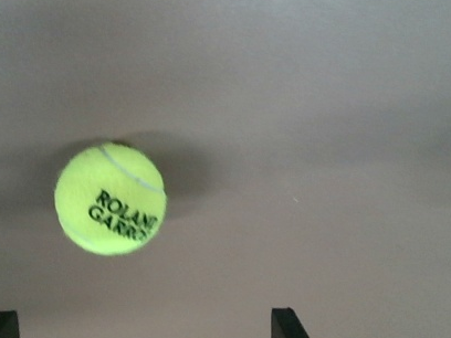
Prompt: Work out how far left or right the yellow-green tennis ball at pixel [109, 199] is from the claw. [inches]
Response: Left by 0.9 in.

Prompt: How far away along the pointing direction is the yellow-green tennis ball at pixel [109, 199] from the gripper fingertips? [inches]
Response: 3.1 in.

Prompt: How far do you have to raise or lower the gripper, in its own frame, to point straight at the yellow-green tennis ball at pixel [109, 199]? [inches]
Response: Up by 1.2 in.

